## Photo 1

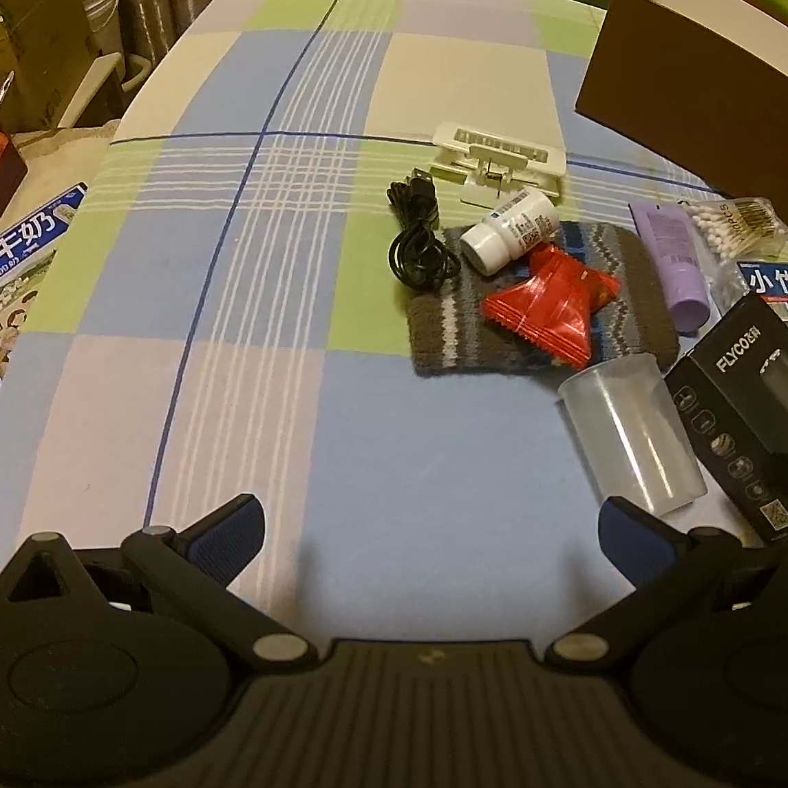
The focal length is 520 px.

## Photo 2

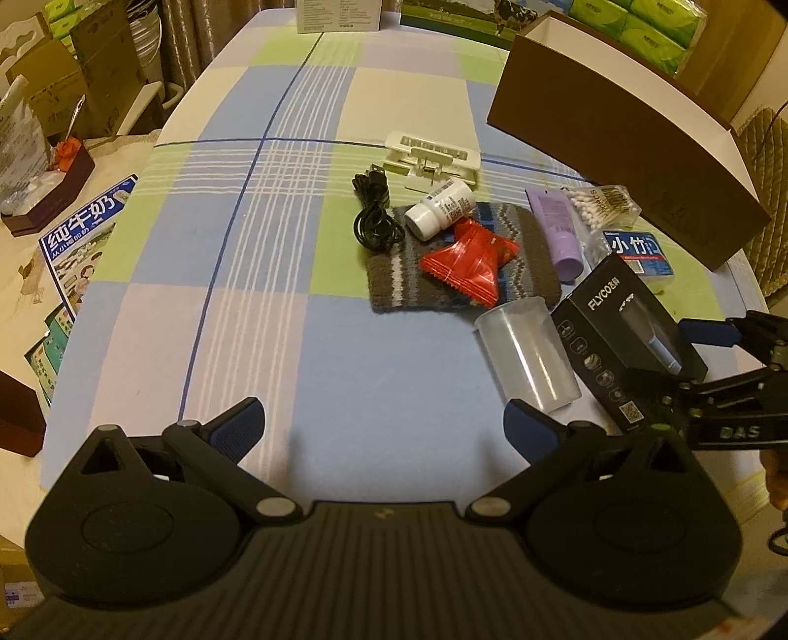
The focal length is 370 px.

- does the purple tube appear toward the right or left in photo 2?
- Right.
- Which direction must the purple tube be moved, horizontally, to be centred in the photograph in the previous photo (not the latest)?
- Left.
